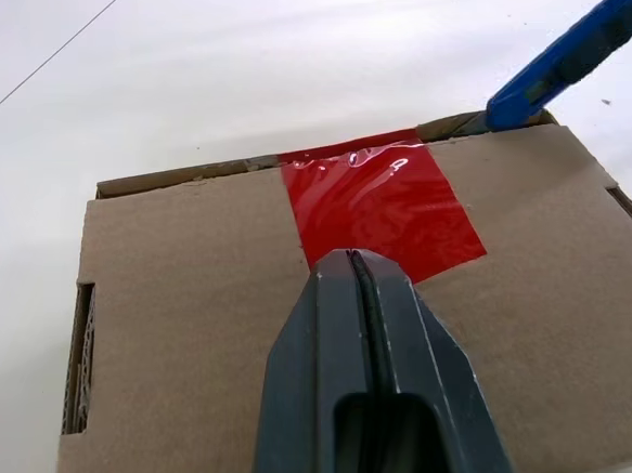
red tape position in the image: (381, 204)
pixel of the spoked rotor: Not in frame
